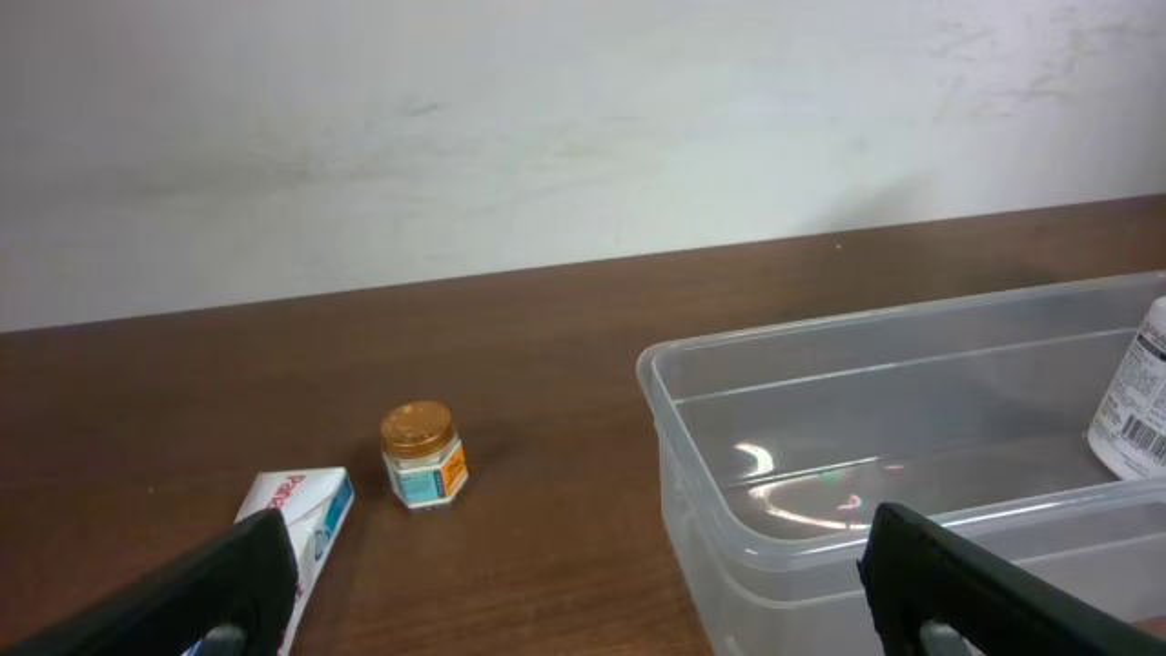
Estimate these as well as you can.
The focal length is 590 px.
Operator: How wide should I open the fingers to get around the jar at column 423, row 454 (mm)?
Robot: I'd say 40 mm.
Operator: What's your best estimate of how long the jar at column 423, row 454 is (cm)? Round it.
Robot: It's about 6 cm long.
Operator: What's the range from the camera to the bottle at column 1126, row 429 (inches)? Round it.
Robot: 13 in.
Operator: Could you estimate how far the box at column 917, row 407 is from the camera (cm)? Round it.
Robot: 33 cm or so.
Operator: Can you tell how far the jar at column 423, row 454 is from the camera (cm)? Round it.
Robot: Its depth is about 32 cm.
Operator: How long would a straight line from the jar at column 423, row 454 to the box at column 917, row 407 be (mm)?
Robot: It comes to 274 mm.
